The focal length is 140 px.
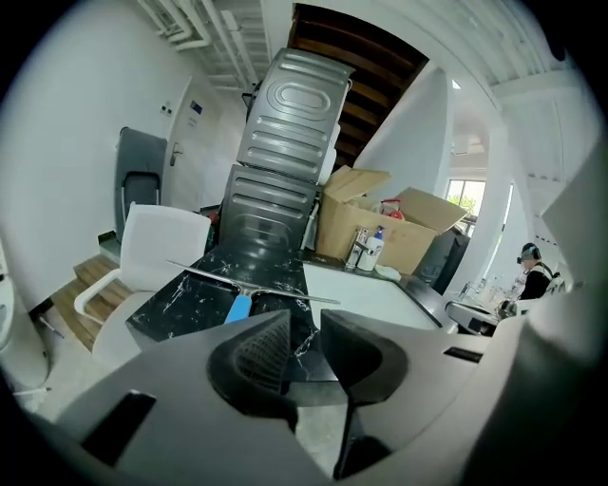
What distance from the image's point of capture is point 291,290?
32.8 cm

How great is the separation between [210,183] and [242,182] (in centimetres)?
240.4

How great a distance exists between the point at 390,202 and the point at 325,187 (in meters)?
0.426

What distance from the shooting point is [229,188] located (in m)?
0.742

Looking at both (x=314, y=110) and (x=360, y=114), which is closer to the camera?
(x=314, y=110)

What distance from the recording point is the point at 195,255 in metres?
0.551

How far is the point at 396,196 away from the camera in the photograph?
108.3cm

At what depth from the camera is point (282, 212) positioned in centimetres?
81.4

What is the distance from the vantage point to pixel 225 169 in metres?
2.694

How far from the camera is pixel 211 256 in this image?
1.161 feet

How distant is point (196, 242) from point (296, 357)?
0.626 meters

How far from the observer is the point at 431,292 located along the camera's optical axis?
55.9 centimetres

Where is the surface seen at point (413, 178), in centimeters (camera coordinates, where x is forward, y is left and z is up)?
(101.8, -95.9, 55.5)

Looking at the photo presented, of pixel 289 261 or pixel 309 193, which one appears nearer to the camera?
pixel 289 261

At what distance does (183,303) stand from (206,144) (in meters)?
2.963

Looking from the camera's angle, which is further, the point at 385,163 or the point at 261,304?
the point at 385,163

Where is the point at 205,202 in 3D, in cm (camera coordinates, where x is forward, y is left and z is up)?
(248.4, 196.2, 78.9)

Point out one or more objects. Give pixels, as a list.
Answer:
- squeegee (238, 307)
